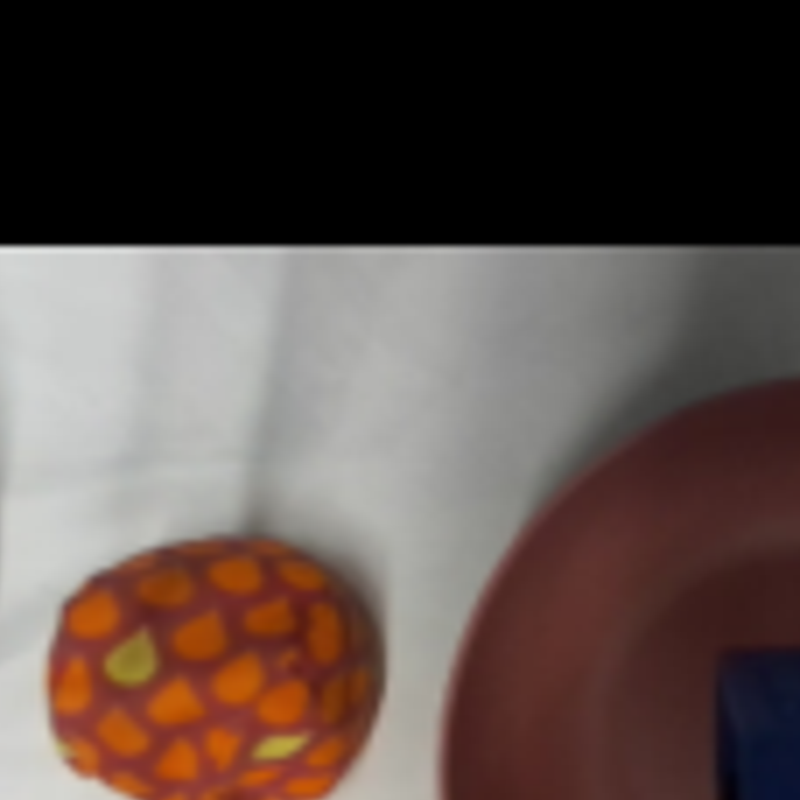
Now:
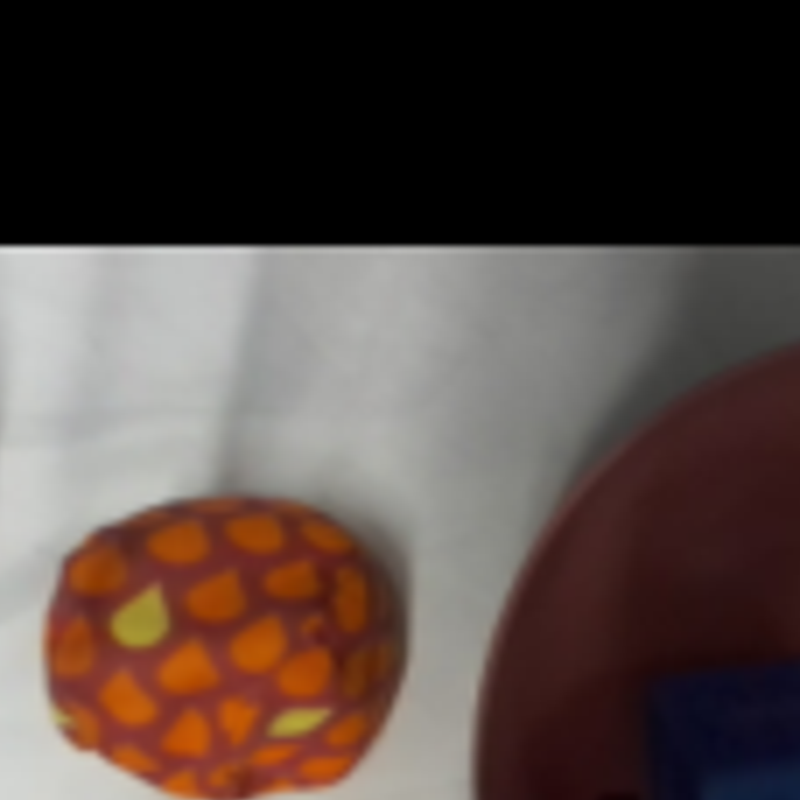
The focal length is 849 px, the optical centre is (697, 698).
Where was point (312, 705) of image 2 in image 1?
[291, 731]
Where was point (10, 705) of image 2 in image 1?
[18, 733]
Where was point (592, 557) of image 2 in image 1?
[548, 589]
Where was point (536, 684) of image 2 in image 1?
[498, 707]
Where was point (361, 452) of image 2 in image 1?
[336, 492]
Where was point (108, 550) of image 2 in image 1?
[102, 595]
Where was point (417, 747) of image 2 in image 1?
[396, 764]
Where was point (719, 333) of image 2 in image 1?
[668, 372]
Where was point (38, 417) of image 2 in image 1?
[38, 468]
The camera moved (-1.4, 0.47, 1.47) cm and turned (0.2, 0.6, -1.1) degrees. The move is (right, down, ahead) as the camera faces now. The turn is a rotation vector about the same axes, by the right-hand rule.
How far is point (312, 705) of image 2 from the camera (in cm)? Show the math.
Match in image 1: (291, 731)
Lens distortion: small
Without the rotation = (291, 731) rotated by (-0.2, -0.6, 1.1) degrees = (279, 726)
Shift in x = 279 - 312 = -33 px
Pixels from centre = 279 - 697 = -418 px
Depth = (focal length * move right - pixels from centre * move ahead) / shift = (849 * (-1.4) - (-418) * 1.47) / (-33) = (-1188.6 - (-614.46)) / (-33) = -574.14 / (-33) = 17.4 cm
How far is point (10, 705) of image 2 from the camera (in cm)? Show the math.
Match in image 1: (18, 733)
Lens distortion: small
Without the rotation = (18, 733) rotated by (-0.2, -0.6, 1.1) degrees = (3, 723)
Shift in y = 723 - 705 = 18 px
Pixels from centre = 723 - 698 = 25 px
Depth = (focal length * move down - pixels from centre * move ahead) / shift = (849 * 0.47 - 25 * 1.47) / 18 = (399.03 - 36.75) / 18 = 362.28 / 18 = 20.1 cm
